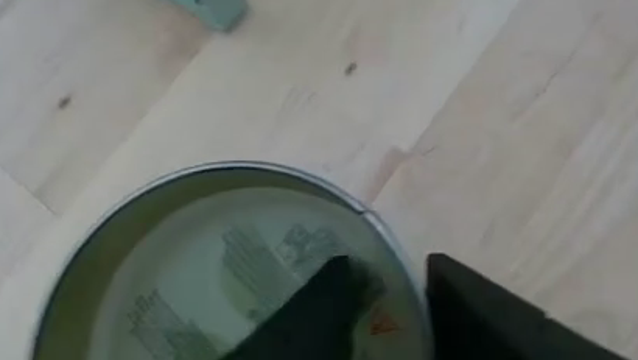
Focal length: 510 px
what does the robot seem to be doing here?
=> gripping a round container by its rim
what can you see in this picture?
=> a round container with a shiny rim and printed text inside, dark gripper fingers, and part of a teal object on a light wood surface.
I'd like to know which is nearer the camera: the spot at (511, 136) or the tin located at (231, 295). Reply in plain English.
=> Of the two, the spot at (511, 136) and the tin located at (231, 295), the one nearest the camera is the tin located at (231, 295).
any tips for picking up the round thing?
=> put one finger inside and one outside the rim, then close gently and lift it straight up.
